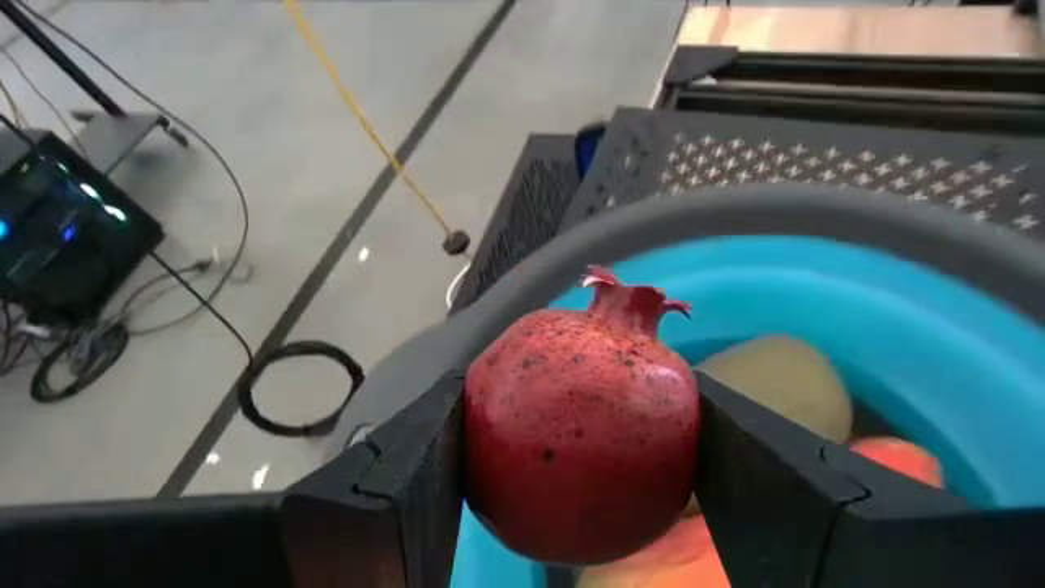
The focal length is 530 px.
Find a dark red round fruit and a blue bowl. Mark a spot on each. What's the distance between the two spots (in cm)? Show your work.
Dark red round fruit: at (583, 433), depth ≈ 8.3 cm
Blue bowl: at (915, 311), depth ≈ 16.2 cm
Difference in the image plane ≈ 11.2 cm
Depth difference = 16.2 − 8.3 = 7.9 cm
Straight-line distance = √(difference in the image plane² + depth difference²) = √(11.2² + 7.9²) = 13.7 cm
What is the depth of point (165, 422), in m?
1.531
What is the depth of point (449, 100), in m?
2.096
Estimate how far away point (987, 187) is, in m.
0.244
